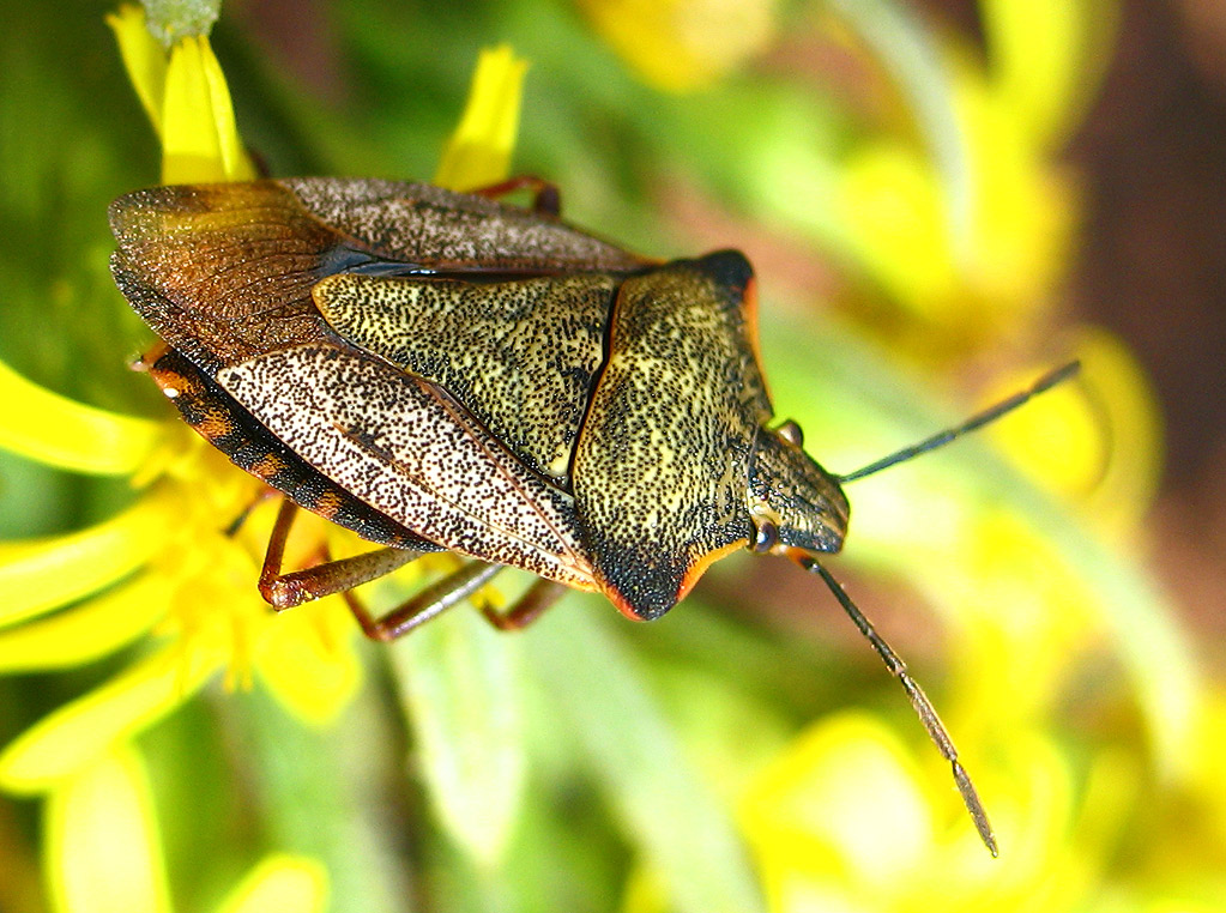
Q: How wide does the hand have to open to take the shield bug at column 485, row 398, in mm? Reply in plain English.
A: The real-world width of the shield bug at column 485, row 398 is close to 7mm.
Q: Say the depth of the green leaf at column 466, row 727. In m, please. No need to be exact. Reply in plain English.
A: The camera sees the green leaf at column 466, row 727 at a depth of 0.03m.
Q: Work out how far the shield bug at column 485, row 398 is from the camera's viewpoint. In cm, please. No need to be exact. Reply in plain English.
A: Measured from the camera, the shield bug at column 485, row 398 is 3cm away.
